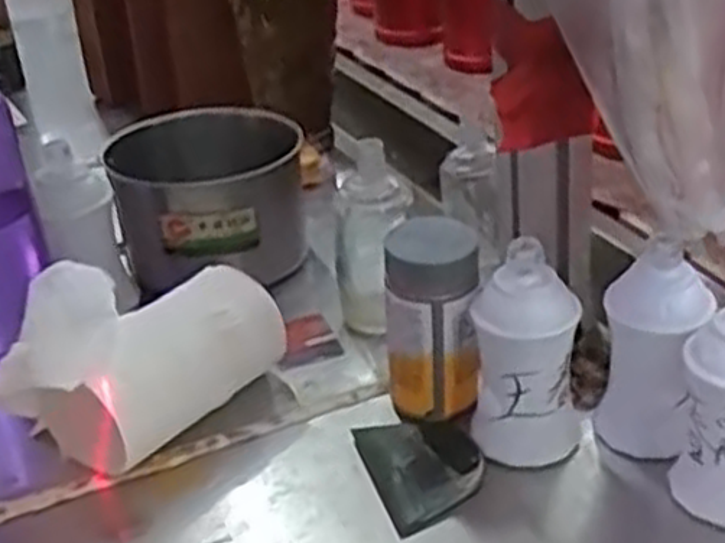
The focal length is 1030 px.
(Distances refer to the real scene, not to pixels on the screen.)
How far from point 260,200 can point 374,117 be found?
28.9 cm

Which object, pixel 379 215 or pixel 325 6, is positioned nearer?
pixel 379 215

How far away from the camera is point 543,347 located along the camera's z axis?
518 mm

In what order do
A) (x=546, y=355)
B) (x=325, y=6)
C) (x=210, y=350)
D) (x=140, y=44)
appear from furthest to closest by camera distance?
1. (x=140, y=44)
2. (x=325, y=6)
3. (x=210, y=350)
4. (x=546, y=355)

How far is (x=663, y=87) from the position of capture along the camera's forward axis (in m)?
0.424

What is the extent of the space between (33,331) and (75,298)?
31mm

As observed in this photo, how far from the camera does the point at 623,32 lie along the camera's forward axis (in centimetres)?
42.7

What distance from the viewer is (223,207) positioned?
690 mm

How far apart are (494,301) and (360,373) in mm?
147

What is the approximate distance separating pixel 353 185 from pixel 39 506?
0.861ft

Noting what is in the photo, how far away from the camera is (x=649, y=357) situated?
1.700 ft

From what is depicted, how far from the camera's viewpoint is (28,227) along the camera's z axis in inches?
25.18

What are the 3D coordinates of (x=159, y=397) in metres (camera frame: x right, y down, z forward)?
(-0.111, 0.069, 0.569)

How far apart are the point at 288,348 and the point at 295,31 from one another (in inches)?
14.05

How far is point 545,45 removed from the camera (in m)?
0.526

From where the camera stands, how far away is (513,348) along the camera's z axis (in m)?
0.522

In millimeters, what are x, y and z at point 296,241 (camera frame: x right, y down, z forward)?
(-46, -21, 734)

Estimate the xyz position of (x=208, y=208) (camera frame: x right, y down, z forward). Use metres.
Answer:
(-0.101, -0.041, 0.690)

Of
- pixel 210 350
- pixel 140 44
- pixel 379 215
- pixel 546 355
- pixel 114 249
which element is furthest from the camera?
pixel 140 44

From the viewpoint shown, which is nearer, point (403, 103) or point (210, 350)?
point (210, 350)

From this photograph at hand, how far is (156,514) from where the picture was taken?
1.790ft

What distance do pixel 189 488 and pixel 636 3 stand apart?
338 mm
